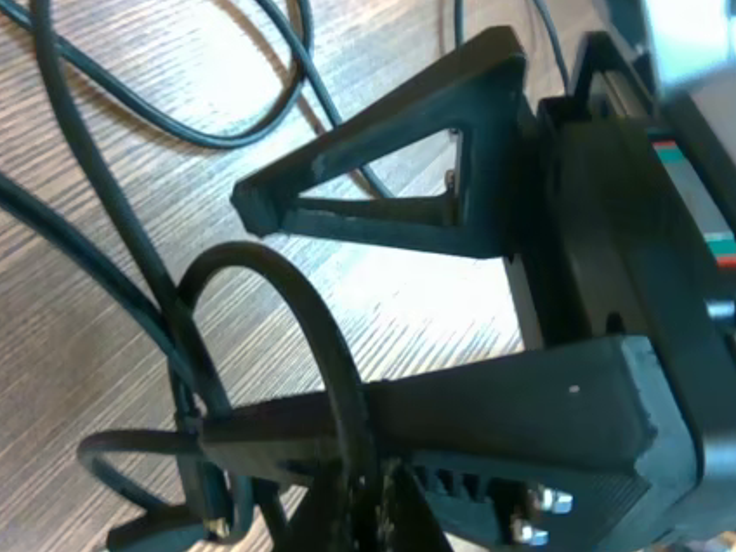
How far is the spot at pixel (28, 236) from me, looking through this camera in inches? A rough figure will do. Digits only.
7
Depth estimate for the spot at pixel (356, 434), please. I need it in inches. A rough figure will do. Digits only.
3
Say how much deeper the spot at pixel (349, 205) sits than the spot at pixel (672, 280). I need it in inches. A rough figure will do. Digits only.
3
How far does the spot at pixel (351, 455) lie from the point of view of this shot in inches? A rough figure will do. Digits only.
3
